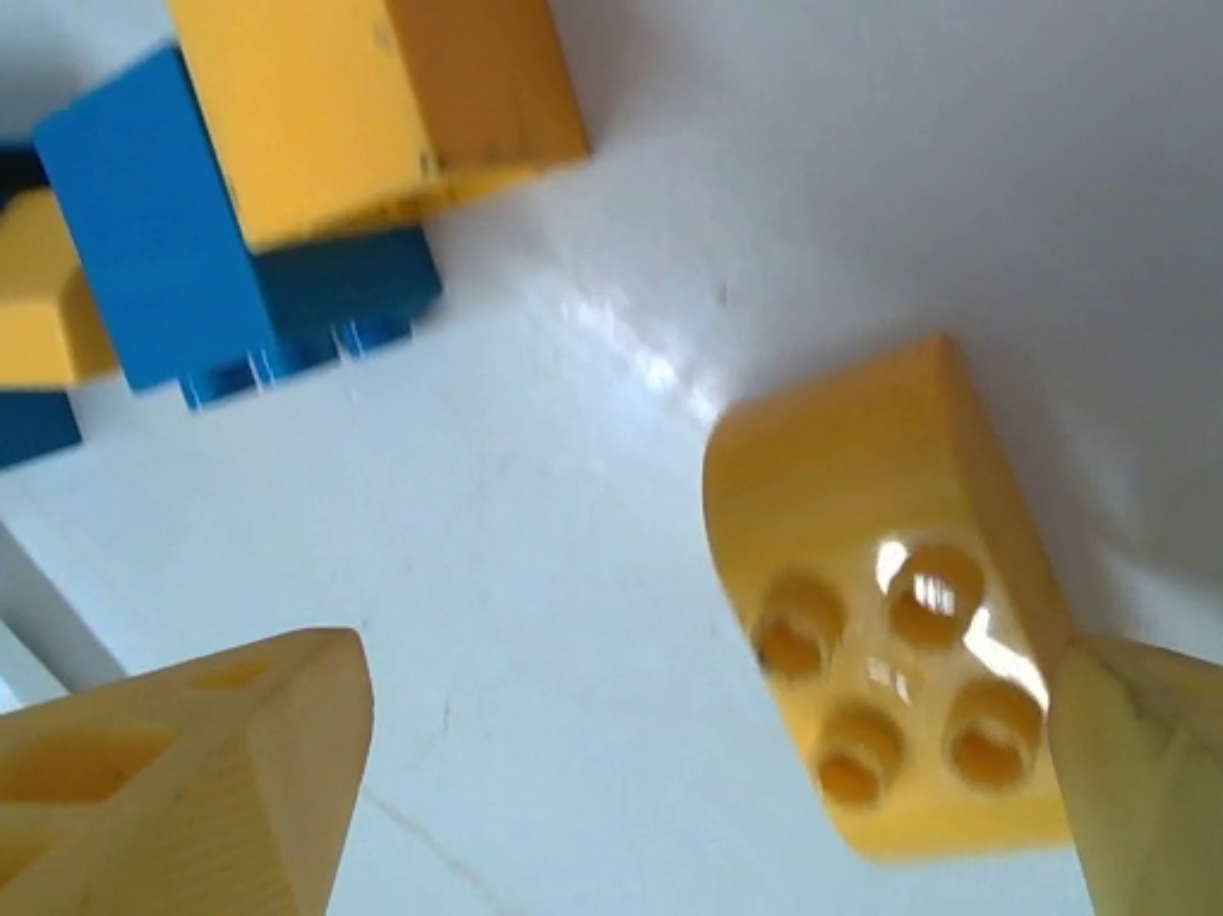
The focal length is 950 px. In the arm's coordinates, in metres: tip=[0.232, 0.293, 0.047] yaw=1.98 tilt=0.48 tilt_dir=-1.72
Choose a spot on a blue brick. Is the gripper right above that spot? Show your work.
Blue brick: pixel (193, 305)
Going straight down, the gripper lands at: (757, 618)
Error right in the picture ~ -0.073 m
Error up in the picture ~ 0.032 m
Picture right, in the arm's axes = (cos(yaw), sin(yaw)) = (cos(1.98), sin(1.98)) = (-0.398, 0.917)
Picture up, in the arm's axes = (-sin(yaw), cos(yaw)) = (-0.917, -0.398)
Move = error right * picture right + error up * picture up = -0.073 * (-0.398, 0.917) + 0.032 * (-0.917, -0.398) = (0.000, -0.080) m
Goal = tip + move = (0.232, 0.293) + (0.000, -0.080) = (0.232, 0.213) m
Distance to move = sqrt(0.000**2 + (-0.080)**2) = 0.080 m
Lined up (within 0.02 m)? 0.080 >= 0.02, so no
